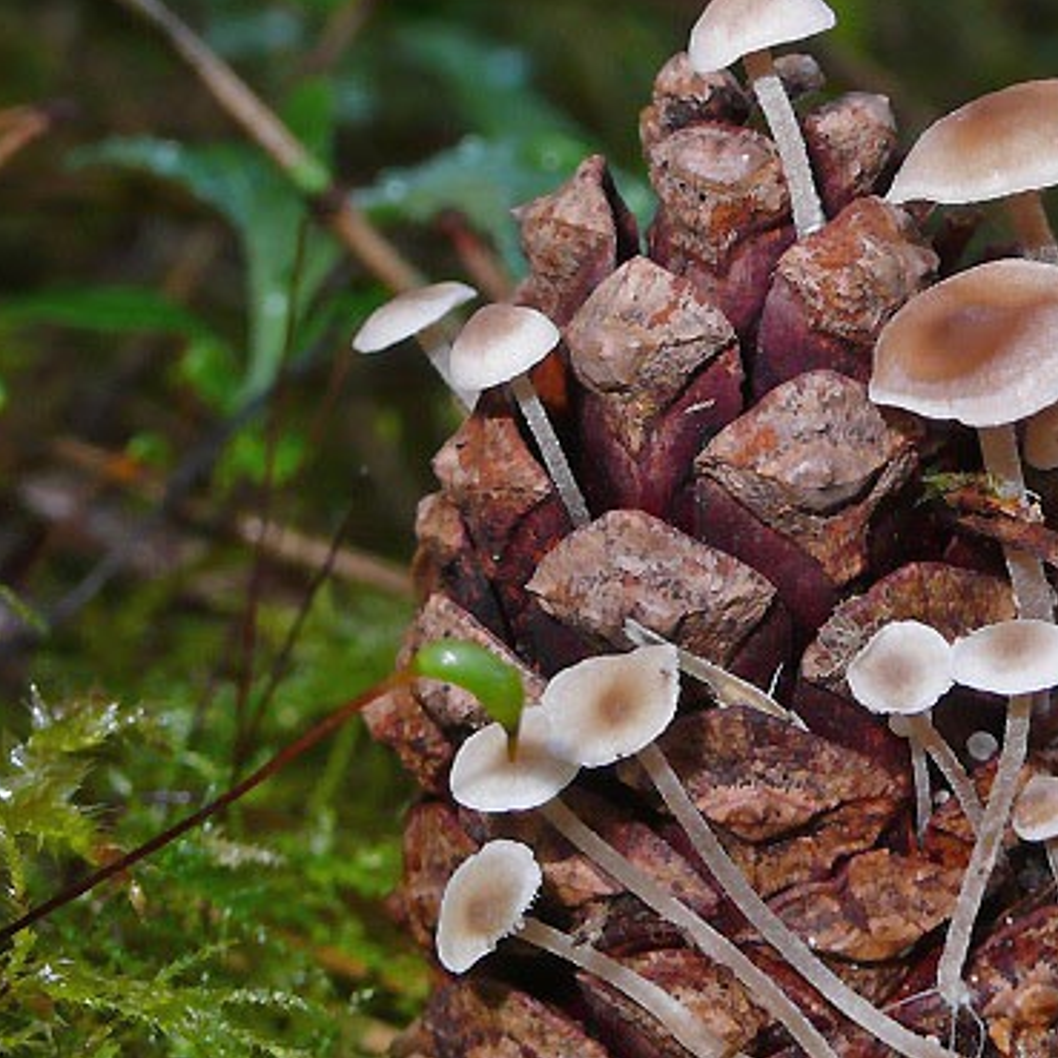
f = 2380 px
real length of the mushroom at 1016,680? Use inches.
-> 0.6 inches.
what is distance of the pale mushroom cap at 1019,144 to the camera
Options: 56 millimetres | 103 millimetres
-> 103 millimetres
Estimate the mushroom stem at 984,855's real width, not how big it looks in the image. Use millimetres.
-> 1 millimetre.
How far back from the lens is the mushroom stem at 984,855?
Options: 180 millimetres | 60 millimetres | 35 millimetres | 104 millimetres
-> 104 millimetres
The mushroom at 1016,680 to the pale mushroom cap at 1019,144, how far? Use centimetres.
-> 2.3 centimetres.
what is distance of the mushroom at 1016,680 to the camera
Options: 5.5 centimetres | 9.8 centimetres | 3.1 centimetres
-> 9.8 centimetres
